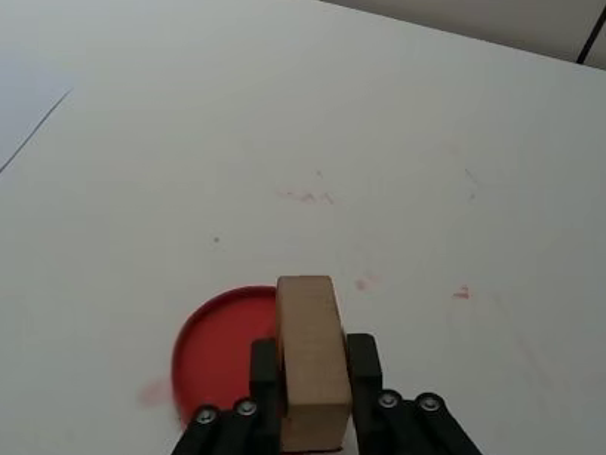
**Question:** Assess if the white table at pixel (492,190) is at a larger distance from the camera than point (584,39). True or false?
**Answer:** false

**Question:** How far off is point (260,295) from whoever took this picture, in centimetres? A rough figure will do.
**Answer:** 23 centimetres, roughly.

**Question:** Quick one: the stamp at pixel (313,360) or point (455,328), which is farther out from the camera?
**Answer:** My answer is point (455,328).

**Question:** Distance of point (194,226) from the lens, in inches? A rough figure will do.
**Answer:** Approximately 10 inches.

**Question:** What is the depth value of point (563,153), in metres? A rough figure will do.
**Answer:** It's roughly 0.31 metres from the lens.

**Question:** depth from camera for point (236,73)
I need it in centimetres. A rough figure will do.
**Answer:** Point (236,73) sits about 32 centimetres away.

